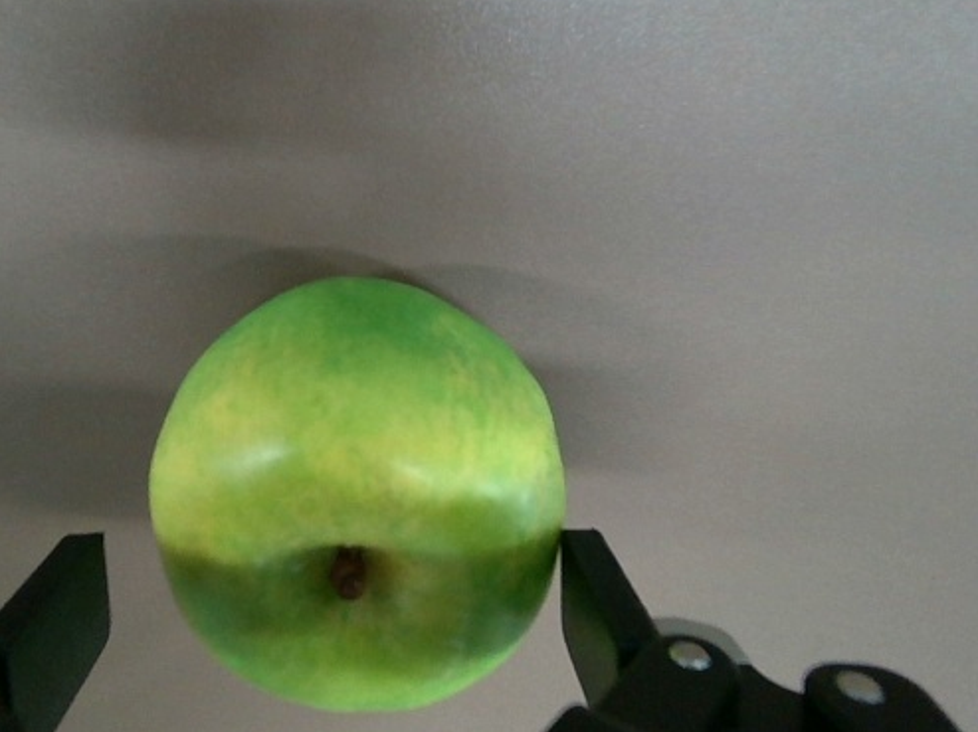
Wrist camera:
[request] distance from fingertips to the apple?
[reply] 44 mm
